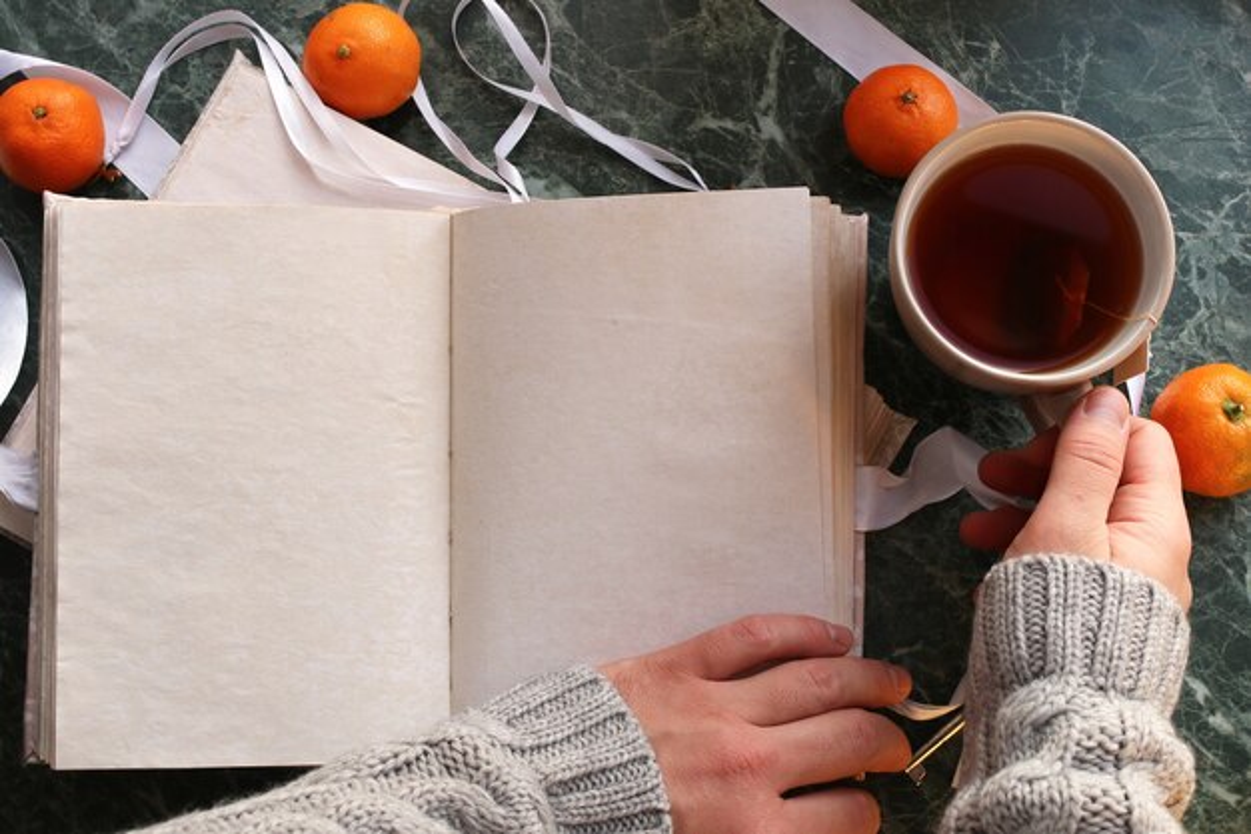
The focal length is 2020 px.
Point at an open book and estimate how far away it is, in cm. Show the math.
Pixel: (420, 455)
Opposite edges: (36, 539), (858, 359)
Size in pixels = √((858 − 36)² + (539 − 359)²) = 841 px
Physical size ≈ 28.9 cm
Depth = focal length × physical size / size in pixels = 2020 × 28.9 / 841 = 69.4 cm
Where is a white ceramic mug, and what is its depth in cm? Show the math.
Pixel: (1120, 183)
Opposite edges: (964, 381), (1106, 133)
Size in pixels = √((1106 − 964)² + (381 − 133)²) = 286 px
Physical size ≈ 9.3 cm
Depth = focal length × physical size / size in pixels = 2020 × 9.3 / 286 = 65.7 cm
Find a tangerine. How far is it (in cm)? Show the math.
Pixel: (898, 119)
Opposite edges: (856, 157), (940, 79)
Size in pixels = √((940 − 856)² + (157 − 79)²) = 115 px
Physical size ≈ 4.0 cm
Depth = focal length × physical size / size in pixels = 2020 × 4.0 / 115 = 70.3 cm
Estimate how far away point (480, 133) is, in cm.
74.5
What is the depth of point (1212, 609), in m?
0.73
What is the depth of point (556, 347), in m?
0.69
